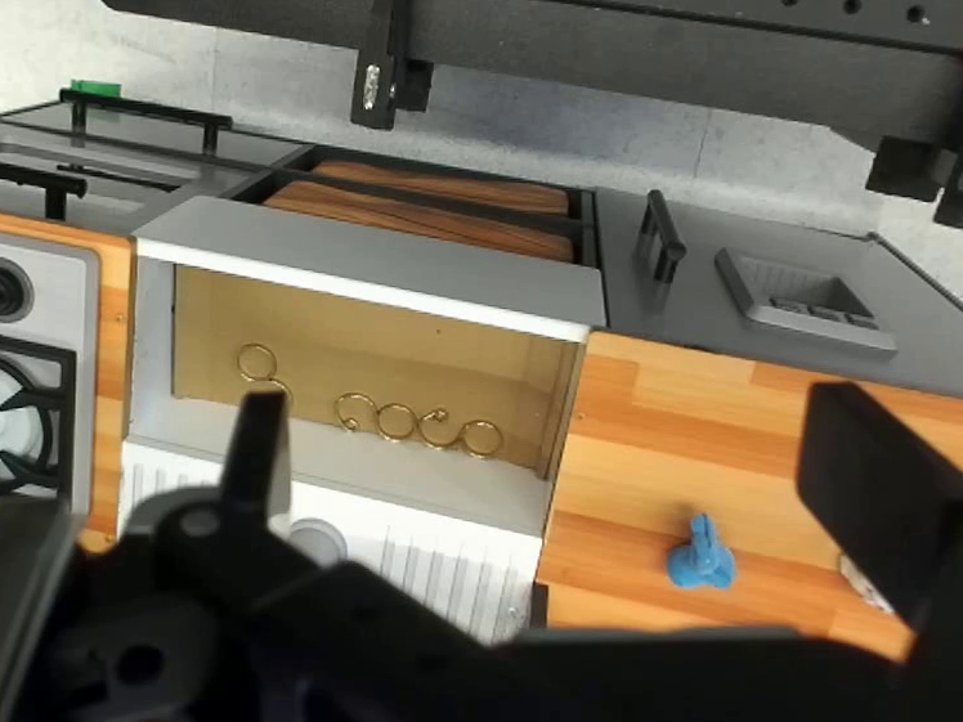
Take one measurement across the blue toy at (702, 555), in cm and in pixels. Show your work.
True size: about 4.9 cm
Opposite edges: (702, 514), (702, 584)
Size in the image = 584 - 514 = 70 px
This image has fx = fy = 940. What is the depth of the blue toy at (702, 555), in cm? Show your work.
Depth = focal length * true size / size in the image = 940 * 4.9 / 70 = 65.8 cm
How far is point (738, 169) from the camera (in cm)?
113.5
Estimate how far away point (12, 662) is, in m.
0.089
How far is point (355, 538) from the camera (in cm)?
73.6
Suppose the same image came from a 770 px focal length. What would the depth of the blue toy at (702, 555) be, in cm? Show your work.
Depth = focal length * true size / size in the image = 770 * 4.9 / 70 = 53.9 cm
